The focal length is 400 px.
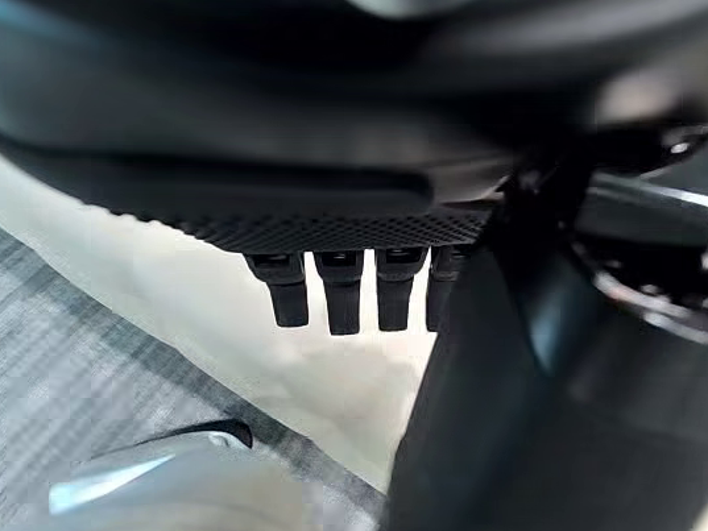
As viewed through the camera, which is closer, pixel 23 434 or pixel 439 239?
pixel 439 239

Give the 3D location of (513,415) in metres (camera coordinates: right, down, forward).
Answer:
(0.026, 0.025, 0.064)

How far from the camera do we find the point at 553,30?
4.8cm

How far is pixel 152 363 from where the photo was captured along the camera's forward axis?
0.64 m

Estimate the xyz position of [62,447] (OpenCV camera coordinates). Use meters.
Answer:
(-0.427, 0.268, 0.583)

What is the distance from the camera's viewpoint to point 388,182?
2.62 inches

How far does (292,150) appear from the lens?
6.3 cm

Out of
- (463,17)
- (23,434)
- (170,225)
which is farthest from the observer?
(23,434)

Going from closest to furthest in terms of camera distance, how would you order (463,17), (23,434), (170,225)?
(463,17)
(170,225)
(23,434)

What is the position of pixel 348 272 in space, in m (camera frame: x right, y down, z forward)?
(-0.002, 0.002, 0.126)

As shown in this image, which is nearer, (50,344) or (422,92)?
(422,92)

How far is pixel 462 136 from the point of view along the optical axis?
60 millimetres

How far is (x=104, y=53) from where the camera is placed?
5.1 centimetres

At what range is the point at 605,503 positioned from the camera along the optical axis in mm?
59

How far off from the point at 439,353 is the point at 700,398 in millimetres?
41

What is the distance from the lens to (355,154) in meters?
0.06

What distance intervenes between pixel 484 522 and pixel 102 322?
72.5cm

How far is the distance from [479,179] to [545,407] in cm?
3.8

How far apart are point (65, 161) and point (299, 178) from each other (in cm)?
3.6

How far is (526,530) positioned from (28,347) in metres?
0.78

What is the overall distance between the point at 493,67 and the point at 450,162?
1.5 centimetres

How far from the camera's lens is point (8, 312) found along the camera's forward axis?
25.18 inches
